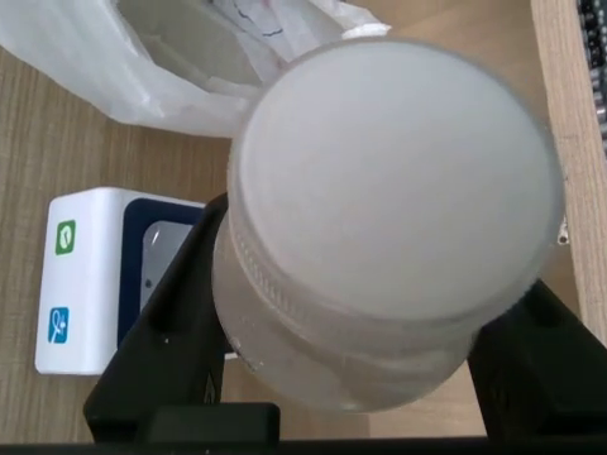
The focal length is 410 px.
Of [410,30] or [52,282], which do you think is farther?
[410,30]

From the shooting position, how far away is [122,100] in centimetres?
23.7

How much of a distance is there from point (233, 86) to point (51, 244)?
205 mm

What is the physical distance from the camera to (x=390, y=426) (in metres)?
0.352

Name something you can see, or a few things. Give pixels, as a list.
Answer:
- jar (387, 216)
- bag (175, 63)

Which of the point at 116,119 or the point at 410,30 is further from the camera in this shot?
the point at 410,30

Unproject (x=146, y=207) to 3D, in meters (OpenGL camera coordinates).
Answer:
(-0.085, 0.011, -0.221)

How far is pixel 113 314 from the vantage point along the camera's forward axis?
20.4 cm

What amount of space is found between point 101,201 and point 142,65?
0.249 feet

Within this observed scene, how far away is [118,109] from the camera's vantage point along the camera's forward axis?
0.787ft

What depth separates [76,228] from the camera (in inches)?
8.37

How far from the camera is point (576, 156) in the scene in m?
0.230

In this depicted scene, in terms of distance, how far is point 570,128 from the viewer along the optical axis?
233 mm

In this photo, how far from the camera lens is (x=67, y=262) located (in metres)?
0.211

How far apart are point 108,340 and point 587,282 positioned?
0.248 m

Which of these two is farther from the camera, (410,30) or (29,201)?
(410,30)

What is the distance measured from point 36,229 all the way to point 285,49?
0.283 metres

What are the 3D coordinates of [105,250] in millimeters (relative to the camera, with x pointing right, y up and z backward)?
(-100, -12, -205)
